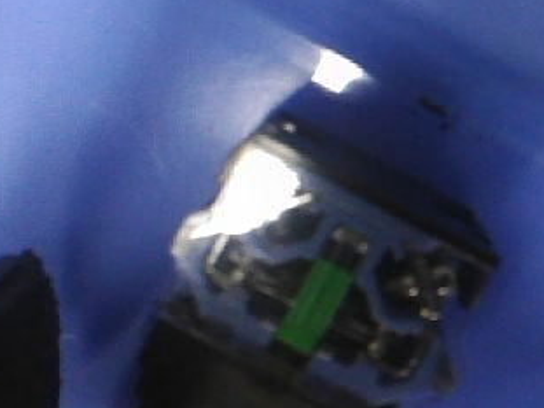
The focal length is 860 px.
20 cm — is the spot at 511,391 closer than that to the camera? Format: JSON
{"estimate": true}
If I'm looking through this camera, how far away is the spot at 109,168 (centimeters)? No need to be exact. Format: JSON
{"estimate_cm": 14}
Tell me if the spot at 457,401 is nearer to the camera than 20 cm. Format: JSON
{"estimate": true}
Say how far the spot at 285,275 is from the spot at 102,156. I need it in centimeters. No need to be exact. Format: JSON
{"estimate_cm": 5}
